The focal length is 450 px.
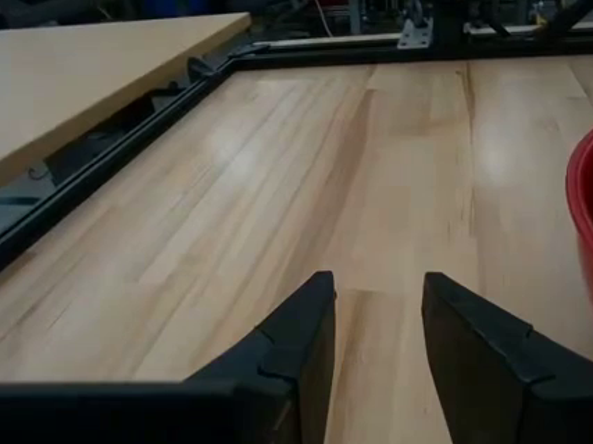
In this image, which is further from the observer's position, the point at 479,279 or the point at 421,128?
the point at 421,128

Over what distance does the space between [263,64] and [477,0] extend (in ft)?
1.190

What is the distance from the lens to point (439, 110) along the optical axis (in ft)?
1.763

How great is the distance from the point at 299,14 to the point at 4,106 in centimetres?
331.5

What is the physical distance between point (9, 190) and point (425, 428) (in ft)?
1.645

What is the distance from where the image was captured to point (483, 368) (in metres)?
0.070

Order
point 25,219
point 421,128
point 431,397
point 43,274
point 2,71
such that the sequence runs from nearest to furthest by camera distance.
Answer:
point 431,397 → point 43,274 → point 25,219 → point 421,128 → point 2,71

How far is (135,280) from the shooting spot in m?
0.368

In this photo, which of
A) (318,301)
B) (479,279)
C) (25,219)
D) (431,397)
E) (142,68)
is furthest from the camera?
(142,68)

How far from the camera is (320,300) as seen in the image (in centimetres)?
8.7

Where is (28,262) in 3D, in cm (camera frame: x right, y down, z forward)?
(-22.9, 3.5, 41.4)

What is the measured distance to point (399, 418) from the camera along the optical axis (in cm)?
23.4

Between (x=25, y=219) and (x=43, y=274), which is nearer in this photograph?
(x=43, y=274)

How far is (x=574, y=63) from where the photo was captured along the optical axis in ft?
1.962

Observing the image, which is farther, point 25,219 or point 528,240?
point 25,219

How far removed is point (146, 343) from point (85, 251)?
0.142 meters

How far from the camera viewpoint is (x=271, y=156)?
20.07 inches

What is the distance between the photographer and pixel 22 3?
127.28 inches

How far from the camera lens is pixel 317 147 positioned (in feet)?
1.668

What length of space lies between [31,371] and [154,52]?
2.193 feet

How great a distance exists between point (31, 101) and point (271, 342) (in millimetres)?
742

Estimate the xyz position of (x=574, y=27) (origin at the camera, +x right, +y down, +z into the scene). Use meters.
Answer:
(0.436, -0.307, 0.655)

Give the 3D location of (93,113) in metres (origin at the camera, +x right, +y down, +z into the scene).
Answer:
(-0.270, -0.147, 0.636)
